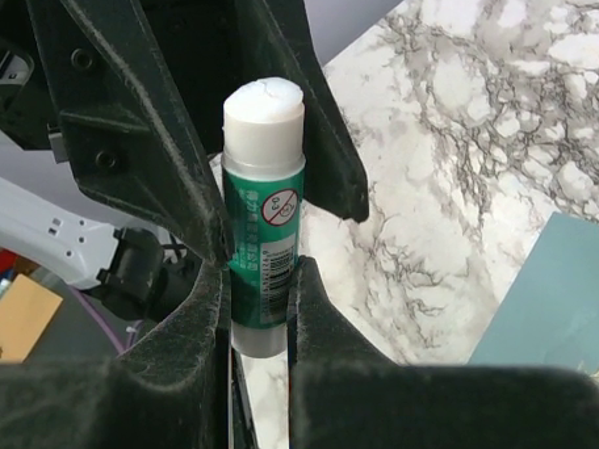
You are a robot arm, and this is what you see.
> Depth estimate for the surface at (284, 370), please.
52.0 cm
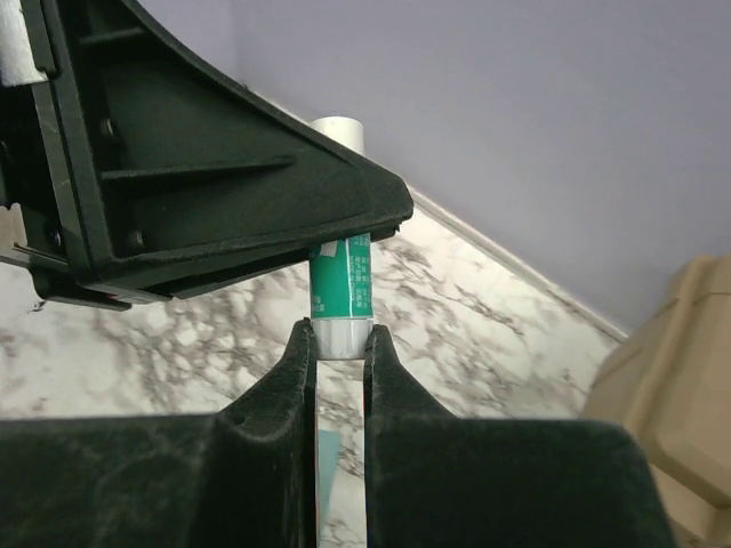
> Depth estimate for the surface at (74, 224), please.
10.3 cm
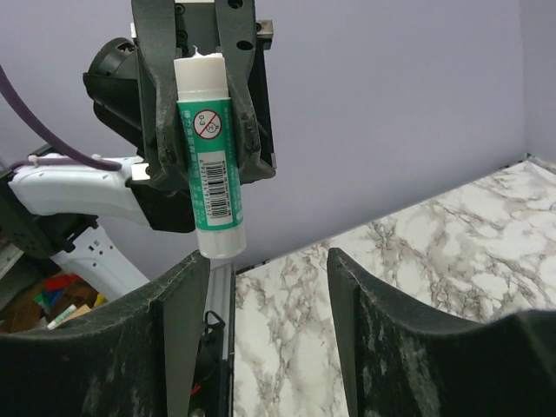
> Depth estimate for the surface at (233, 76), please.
13.6 cm
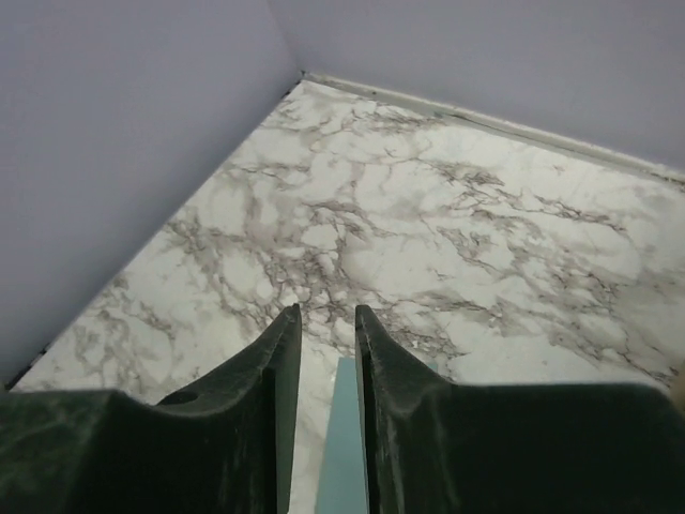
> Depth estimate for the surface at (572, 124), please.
51.8 cm
